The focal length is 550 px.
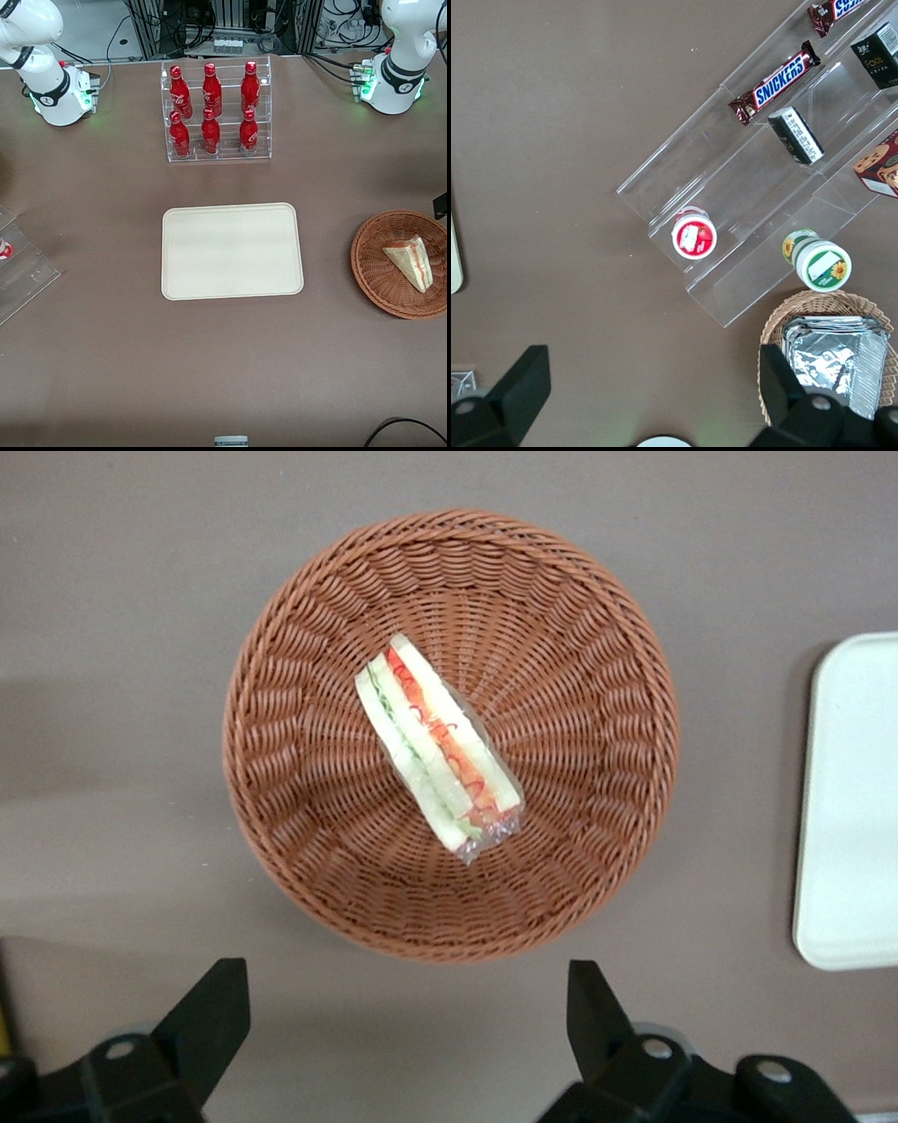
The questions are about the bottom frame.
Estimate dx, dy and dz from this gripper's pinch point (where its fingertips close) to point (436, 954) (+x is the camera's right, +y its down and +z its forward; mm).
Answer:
(0, 60, 218)

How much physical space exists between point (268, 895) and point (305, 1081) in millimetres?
172

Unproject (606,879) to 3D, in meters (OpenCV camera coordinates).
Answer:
(0.104, 0.058, 0.369)

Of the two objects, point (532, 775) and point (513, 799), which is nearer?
point (513, 799)

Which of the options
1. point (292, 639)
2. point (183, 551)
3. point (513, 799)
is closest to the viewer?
point (513, 799)

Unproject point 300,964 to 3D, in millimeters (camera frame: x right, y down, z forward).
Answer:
(-123, 137, 438)

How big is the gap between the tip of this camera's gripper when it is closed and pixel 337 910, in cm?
22.5

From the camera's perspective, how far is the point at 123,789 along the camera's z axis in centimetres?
40.3

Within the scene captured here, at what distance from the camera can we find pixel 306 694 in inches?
15.00

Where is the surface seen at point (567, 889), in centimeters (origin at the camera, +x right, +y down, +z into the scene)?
(8.1, 6.8, 38.5)

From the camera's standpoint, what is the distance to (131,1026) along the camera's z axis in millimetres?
445

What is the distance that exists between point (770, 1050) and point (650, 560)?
42.4cm

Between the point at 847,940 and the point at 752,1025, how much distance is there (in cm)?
10.6

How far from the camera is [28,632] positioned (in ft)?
1.24

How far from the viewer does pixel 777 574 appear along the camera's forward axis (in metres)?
0.39

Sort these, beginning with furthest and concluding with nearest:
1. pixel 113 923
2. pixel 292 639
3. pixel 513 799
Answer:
pixel 113 923 → pixel 292 639 → pixel 513 799

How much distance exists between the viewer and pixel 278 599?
0.33 m

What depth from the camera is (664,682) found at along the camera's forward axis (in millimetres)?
340

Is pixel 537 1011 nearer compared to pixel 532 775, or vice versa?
pixel 532 775

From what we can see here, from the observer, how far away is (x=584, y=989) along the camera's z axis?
12.8 cm

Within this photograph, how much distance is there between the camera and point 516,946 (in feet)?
1.25

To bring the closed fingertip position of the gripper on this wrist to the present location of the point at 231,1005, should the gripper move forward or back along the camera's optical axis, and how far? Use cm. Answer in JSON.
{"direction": "back", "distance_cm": 2.5}

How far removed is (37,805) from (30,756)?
3.8cm

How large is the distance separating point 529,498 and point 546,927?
29.5cm

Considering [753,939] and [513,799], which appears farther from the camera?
[753,939]

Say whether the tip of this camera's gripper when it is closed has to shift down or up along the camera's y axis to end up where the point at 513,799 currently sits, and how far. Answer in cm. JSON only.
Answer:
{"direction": "up", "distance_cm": 4.9}

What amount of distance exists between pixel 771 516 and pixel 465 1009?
1.431 feet
